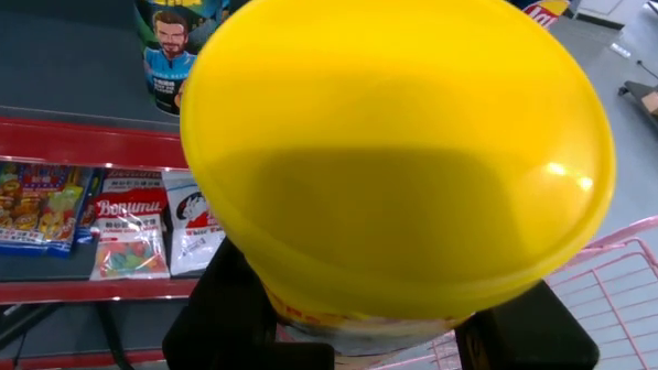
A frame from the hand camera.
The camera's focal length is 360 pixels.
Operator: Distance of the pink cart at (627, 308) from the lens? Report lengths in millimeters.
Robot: Approximately 1655 mm.
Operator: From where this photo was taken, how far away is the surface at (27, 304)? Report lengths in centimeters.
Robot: About 87.1 cm from the camera.
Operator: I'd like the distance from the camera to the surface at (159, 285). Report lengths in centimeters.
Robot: Roughly 66.8 cm from the viewpoint.
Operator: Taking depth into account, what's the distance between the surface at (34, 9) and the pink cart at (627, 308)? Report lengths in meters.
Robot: That's roughly 2.248 m.
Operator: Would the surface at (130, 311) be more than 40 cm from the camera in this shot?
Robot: yes
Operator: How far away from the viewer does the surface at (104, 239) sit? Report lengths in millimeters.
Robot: 649 mm or so.
